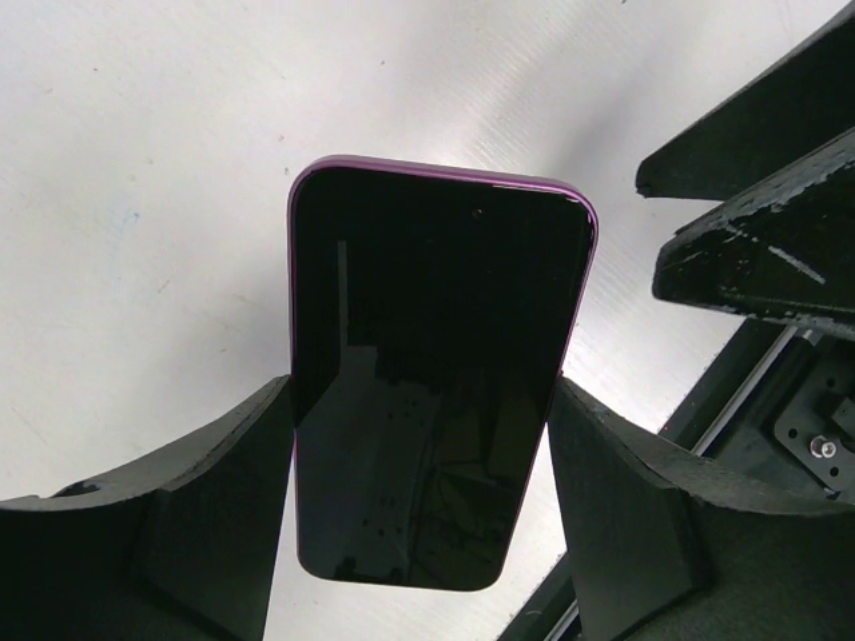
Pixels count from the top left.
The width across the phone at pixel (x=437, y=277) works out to 7.0 cm.
